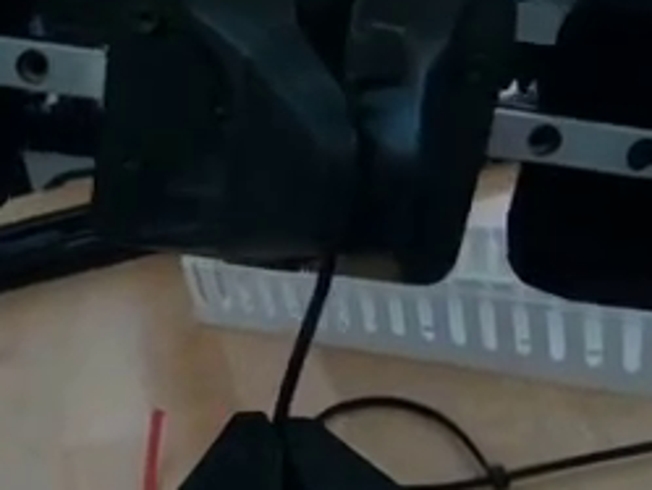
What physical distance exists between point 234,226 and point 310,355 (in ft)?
0.95

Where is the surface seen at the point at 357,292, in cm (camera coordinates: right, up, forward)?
(1.3, -2.2, 40.4)

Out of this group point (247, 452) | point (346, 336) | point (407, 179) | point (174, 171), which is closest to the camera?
point (247, 452)

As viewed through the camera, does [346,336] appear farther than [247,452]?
Yes

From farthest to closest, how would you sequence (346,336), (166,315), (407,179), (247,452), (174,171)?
(166,315) → (346,336) → (174,171) → (407,179) → (247,452)

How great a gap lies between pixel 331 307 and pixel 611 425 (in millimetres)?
132

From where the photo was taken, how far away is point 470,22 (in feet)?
0.47

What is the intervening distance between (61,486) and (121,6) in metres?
0.27

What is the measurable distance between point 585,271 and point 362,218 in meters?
0.09

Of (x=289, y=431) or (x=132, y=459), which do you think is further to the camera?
(x=132, y=459)

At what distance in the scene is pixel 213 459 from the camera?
8.9 cm

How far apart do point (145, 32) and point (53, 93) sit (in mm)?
33

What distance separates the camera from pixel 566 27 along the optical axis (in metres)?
0.19

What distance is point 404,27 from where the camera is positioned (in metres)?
0.14

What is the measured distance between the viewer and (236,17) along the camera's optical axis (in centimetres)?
14.4

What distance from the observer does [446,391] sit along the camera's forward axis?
0.38 metres

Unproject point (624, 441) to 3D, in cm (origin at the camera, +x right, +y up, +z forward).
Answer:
(11.1, -7.5, 34.2)

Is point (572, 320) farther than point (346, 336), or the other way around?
point (346, 336)

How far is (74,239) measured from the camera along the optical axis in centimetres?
54.4

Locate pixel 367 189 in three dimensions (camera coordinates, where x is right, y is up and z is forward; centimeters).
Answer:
(0.5, 0.7, 11.9)

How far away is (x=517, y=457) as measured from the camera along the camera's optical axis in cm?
34.1

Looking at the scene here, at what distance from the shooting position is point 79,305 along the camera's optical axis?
0.51 metres

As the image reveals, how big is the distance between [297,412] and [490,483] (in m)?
0.09
